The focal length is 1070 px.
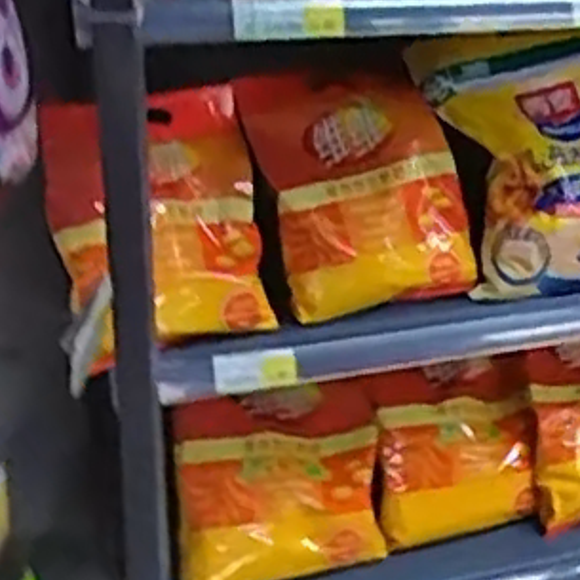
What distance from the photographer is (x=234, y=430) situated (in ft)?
4.168

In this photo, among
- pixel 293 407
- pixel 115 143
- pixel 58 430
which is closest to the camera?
pixel 115 143

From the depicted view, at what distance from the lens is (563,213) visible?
115.5 cm

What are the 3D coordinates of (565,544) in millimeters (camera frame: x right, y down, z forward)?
(350, 323, 1370)

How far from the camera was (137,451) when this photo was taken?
921 mm

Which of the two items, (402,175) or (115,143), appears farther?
(402,175)

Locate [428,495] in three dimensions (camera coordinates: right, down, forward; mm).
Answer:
(168, 247, 1311)

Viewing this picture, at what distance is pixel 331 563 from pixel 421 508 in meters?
0.124

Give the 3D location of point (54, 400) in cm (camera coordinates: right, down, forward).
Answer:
(-30.2, 14.0, 143.0)

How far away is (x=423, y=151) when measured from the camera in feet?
3.948

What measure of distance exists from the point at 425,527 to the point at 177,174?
1.725 feet

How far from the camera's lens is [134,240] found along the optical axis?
2.778 ft

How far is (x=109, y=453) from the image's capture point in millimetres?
1577

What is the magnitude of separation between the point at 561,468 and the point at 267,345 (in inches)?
17.25

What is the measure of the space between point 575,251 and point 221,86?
1.411 ft

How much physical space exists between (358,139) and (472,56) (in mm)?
172

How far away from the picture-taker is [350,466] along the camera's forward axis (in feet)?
4.221

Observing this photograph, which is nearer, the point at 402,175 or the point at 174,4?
the point at 174,4

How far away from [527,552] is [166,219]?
63.6 centimetres

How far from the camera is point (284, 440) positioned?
4.211 feet

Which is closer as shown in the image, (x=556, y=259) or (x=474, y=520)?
(x=556, y=259)

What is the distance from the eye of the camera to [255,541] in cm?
127.1

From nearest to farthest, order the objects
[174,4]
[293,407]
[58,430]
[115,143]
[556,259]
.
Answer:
[115,143], [174,4], [556,259], [293,407], [58,430]
